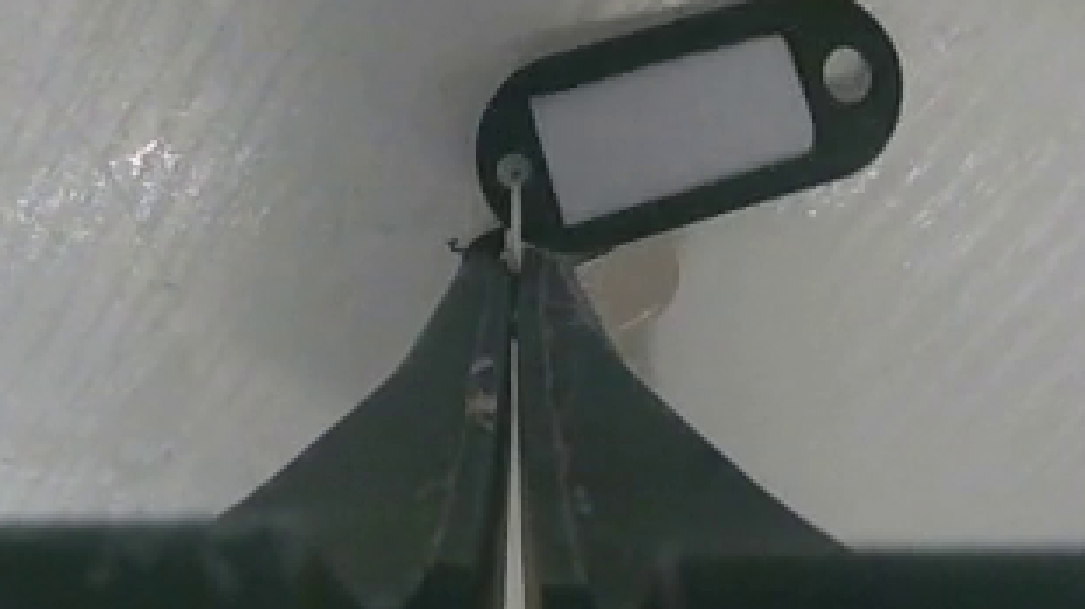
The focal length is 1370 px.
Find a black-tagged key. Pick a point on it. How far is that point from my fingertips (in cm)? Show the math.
Where the fingertips would meet: at (512, 288), depth ≈ 14.9 cm
Black-tagged key: at (691, 120), depth ≈ 15.3 cm
Forward = object depth − fingertip depth = 15.3 − 14.9 = 0.4 cm
Right of the fingertips ≈ 2.0 cm
Down from the fingertips ≈ -1.8 cm
Distance = √(forward² + right² + down²) = √(0.4² + 2.0² + (-1.8)²) = 2.7 cm
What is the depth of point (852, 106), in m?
0.155
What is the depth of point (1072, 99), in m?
0.161
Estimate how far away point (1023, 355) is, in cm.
17.1
